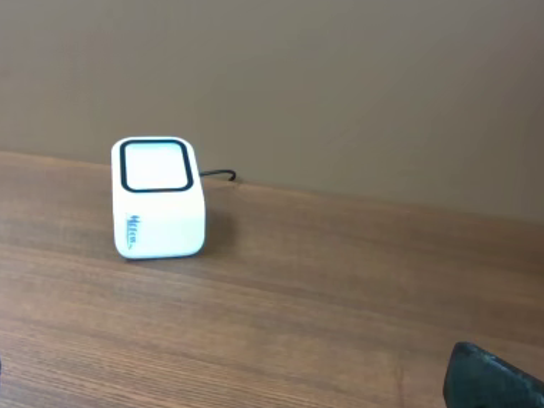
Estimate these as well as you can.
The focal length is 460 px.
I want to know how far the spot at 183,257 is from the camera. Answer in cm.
46.0

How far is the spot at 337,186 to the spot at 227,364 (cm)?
34.6

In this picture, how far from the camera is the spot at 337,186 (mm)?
634

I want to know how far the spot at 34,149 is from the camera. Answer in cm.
65.9

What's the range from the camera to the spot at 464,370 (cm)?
9.3

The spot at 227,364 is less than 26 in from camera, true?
yes

